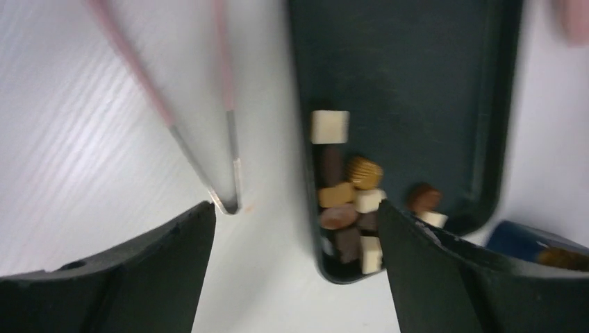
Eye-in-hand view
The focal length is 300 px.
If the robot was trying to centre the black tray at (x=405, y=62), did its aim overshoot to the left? Yes.
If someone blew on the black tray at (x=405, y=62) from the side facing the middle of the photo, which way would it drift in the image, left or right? Right.
